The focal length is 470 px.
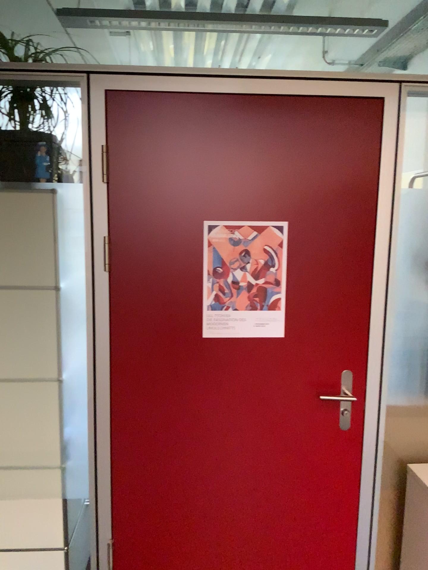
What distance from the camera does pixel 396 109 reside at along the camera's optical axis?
5.41 feet

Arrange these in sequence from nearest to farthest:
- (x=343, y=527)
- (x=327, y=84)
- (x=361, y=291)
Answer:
(x=327, y=84) → (x=361, y=291) → (x=343, y=527)

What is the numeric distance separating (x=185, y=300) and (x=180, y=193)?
1.23ft

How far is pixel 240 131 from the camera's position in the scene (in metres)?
1.62

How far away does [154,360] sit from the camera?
5.58ft

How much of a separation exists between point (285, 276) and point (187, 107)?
0.67 m

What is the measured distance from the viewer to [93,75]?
1.57 metres

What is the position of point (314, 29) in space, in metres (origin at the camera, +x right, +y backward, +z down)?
(0.55, -2.58, -1.36)

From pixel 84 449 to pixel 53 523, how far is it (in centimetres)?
35

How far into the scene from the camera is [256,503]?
1.80 m

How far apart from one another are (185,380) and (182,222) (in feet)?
1.87

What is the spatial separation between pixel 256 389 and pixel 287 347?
0.19m

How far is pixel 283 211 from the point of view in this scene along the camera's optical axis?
167 cm

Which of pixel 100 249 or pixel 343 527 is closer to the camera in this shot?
pixel 100 249

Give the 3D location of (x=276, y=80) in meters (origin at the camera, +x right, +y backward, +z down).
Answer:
(0.21, -1.59, -0.67)

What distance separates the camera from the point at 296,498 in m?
1.81

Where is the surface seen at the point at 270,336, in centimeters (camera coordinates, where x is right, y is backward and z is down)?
(21, -172, 21)

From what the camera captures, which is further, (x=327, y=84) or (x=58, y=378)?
(x=58, y=378)

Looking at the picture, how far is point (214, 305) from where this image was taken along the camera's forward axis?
66.5 inches

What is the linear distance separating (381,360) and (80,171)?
1.33 meters

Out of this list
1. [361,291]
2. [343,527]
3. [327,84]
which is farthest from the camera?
[343,527]

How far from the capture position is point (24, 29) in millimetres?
2584

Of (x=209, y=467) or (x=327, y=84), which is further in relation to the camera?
(x=209, y=467)
